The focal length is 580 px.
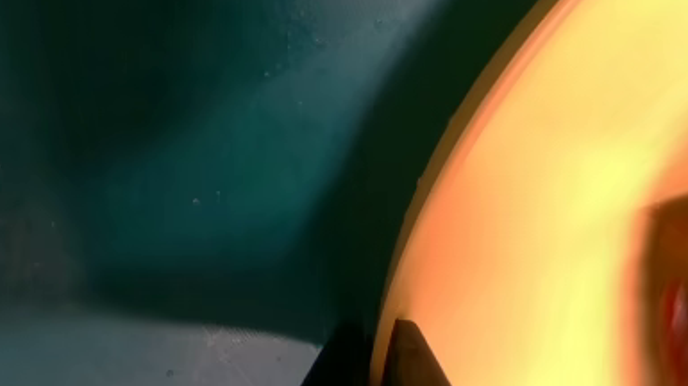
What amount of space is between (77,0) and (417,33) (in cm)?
4.6

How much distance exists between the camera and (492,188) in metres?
0.095

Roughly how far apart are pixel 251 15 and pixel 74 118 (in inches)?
1.11

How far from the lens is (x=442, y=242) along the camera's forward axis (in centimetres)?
9.7

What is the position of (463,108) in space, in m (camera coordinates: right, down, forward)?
(0.019, -0.014, 0.090)

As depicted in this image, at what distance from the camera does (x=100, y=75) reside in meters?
0.079

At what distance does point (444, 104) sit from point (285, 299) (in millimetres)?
41

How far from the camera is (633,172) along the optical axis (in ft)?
0.327

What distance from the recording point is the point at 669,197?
10.4 cm

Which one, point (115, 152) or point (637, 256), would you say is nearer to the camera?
point (115, 152)

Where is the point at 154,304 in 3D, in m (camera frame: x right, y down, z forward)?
(-0.030, 0.017, 0.095)

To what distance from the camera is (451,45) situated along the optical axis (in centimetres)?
8.6

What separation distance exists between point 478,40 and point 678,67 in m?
0.037

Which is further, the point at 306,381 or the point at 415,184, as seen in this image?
the point at 415,184

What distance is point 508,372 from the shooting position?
0.113 metres

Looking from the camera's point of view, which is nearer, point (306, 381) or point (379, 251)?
point (306, 381)

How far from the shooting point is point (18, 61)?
0.077 m

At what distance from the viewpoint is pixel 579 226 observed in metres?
0.102

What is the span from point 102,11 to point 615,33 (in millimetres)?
76

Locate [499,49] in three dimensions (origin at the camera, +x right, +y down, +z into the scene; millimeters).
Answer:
(24, -22, 87)

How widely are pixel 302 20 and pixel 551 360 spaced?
3.16 inches
